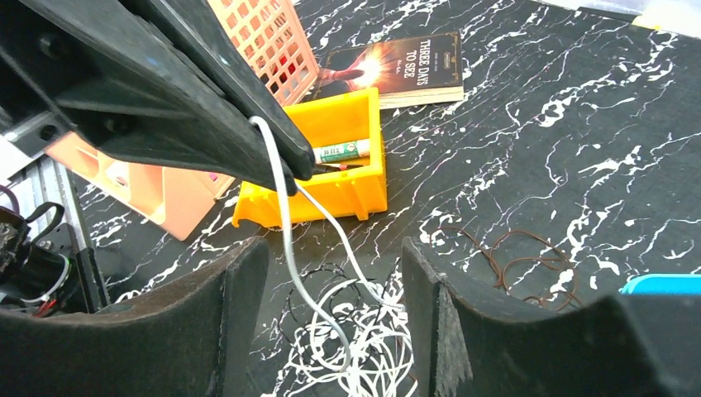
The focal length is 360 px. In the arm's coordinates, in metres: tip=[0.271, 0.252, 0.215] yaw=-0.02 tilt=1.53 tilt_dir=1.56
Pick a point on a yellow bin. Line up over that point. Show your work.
Yellow bin: at (336, 119)
Spot straight below the gripper: (332, 244)
Offset right in the picture ≈ -0.042 m
Offset up in the picture ≈ 0.249 m
Picture right, in the arm's axes = (cos(yaw), sin(yaw)) = (cos(-0.02), sin(-0.02)) = (1.000, -0.020)
Picture up, in the arm's axes = (-sin(yaw), cos(yaw)) = (0.020, 1.000)
Move = offset right × picture right + offset up × picture up = -0.042 × (1.000, -0.020) + 0.249 × (0.020, 1.000) = (-0.037, 0.250) m
Target = tip + move = (0.271, 0.252) + (-0.037, 0.250) = (0.234, 0.502) m
Length of the move = √((-0.037)² + 0.250²) = 0.253 m
Lined up before the move (within 0.02 m)? 0.253 ≥ 0.02, so no
